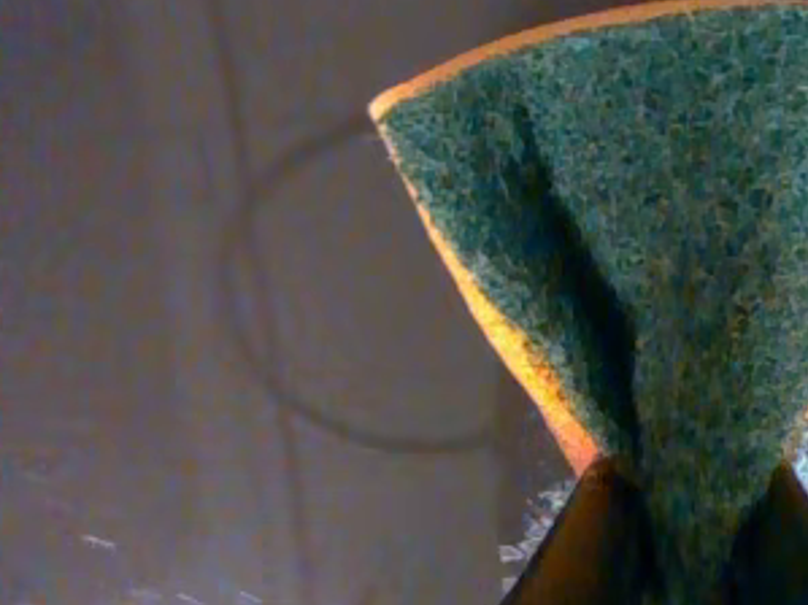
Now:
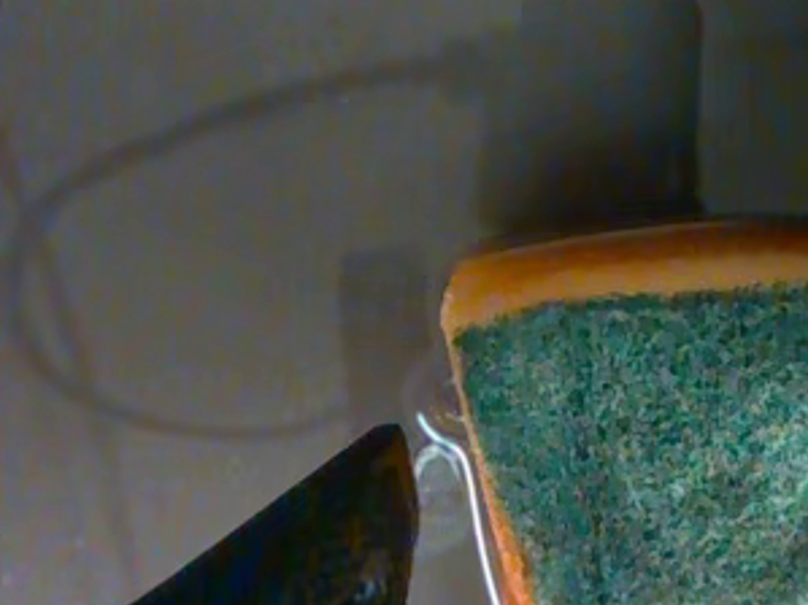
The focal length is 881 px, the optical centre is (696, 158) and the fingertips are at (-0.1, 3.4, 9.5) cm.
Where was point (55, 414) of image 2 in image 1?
[259, 391]
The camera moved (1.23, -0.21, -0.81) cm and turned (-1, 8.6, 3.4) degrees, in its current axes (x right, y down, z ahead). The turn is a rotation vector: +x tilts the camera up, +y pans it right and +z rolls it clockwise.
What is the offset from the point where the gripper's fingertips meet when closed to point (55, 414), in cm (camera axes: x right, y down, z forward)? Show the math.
Same point in image 1: (259, 391)
Lens distortion: too large to triangulate
Estimated depth ≈ 11.0 cm
Right of the camera = (x - centre x) * depth / focal length = (55 - 696) * 11.0 / 881 = -8.0 cm
Down from the camera = (y - centre y) * depth / focal length = (414 - 158) * 11.0 / 881 = 3.2 cm
From the fingertips = (right, down, depth) - fingertips = (-8.0, 3.2, 11.0) - (-0.1, 3.4, 9.5) = (-7.9, -0.2, 1.5) cm
Is that point where the fingertips would close? no
